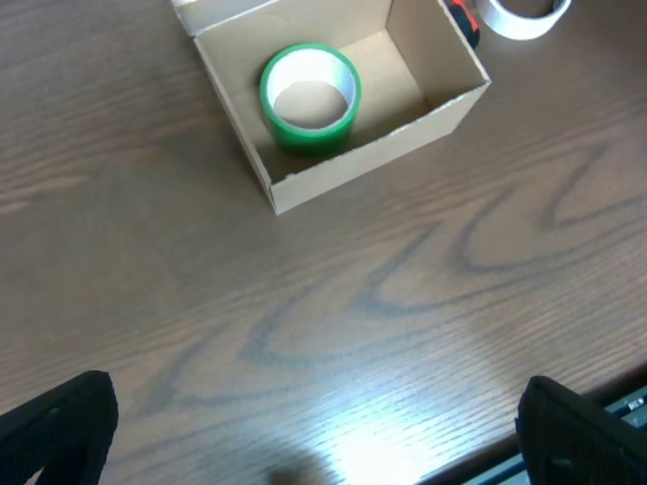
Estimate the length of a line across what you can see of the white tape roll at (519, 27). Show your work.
True span: about 7.0 cm
Edge pixels: (483, 20), (557, 20)
Span in the image = 557 - 483 = 74 px
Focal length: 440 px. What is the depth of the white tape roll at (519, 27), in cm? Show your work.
Depth = focal length * true span / span in the image = 440 * 7.0 / 74 = 41.6 cm
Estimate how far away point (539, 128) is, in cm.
43.5
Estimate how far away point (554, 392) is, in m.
0.08
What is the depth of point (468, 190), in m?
0.42
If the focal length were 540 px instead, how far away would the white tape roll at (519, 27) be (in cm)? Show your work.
Depth = focal length * true span / span in the image = 540 * 7.0 / 74 = 51.1 cm
